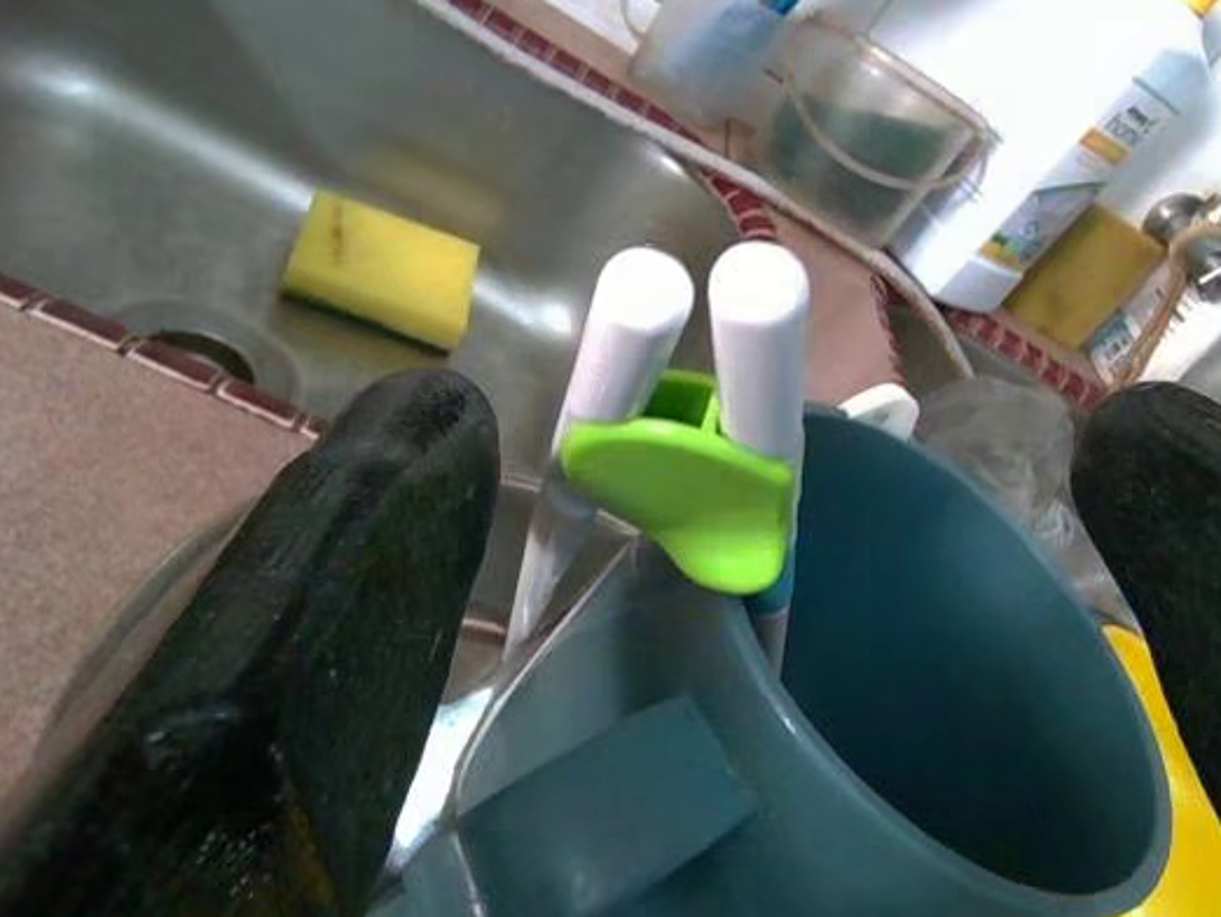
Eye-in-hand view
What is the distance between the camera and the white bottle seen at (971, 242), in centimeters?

approx. 54.8 centimeters

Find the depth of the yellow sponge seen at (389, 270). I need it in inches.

approx. 19.9 inches

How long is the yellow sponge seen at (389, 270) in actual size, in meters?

approx. 0.092 meters

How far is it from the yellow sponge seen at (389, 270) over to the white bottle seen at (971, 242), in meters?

approx. 0.328 meters

